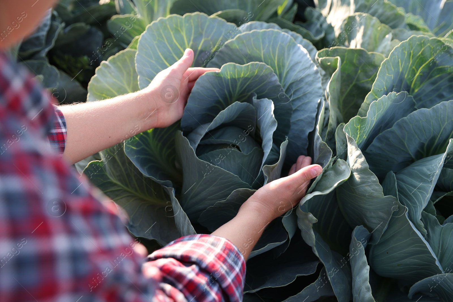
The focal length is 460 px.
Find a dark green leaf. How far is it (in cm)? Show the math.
Position in the image: (179, 40)
Opposite edges: (136, 60), (234, 24)
Apparent size = √((234 − 136)² + (60 − 24)²) = 104 px
Physical size ≈ 20.1 cm
Depth = focal length × physical size ÷ apparent size = 460 × 20.1 ÷ 104 = 88.9 cm
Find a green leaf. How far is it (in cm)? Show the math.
Position in the image: (286, 74)
Opposite edges: (251, 31), (314, 125)
Apparent size = √((314 − 251)² + (125 − 31)²) = 113 px
Physical size ≈ 20.9 cm
Depth = focal length × physical size ÷ apparent size = 460 × 20.9 ÷ 113 = 85.1 cm
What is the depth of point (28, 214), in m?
0.41
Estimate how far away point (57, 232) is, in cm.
42.2
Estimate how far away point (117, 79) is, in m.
0.92
